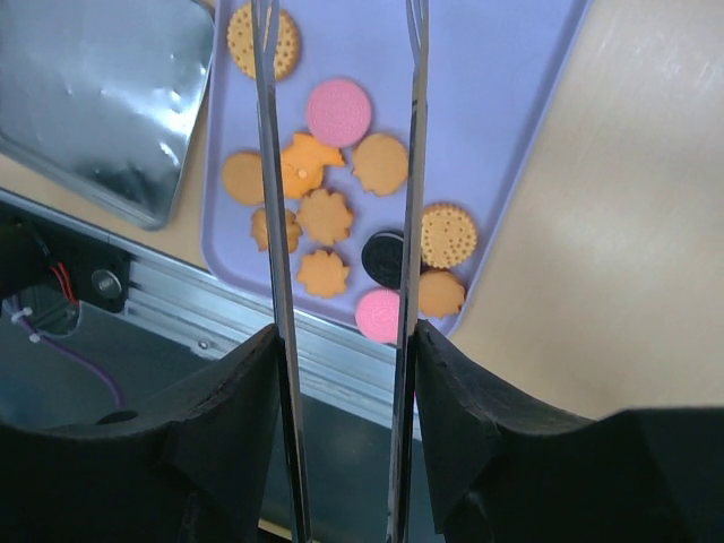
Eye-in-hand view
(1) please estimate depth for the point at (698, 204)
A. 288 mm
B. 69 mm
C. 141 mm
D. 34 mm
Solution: A. 288 mm
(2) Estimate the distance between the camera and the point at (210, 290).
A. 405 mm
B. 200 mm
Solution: A. 405 mm
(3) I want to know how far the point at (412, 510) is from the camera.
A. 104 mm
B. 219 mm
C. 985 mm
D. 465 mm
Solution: D. 465 mm
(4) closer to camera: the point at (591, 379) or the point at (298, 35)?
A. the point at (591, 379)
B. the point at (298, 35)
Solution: B. the point at (298, 35)
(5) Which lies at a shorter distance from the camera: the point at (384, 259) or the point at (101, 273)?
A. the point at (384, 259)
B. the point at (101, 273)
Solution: A. the point at (384, 259)
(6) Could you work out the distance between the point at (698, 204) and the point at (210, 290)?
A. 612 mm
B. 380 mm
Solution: B. 380 mm
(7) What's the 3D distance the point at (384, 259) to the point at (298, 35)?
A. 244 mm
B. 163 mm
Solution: B. 163 mm
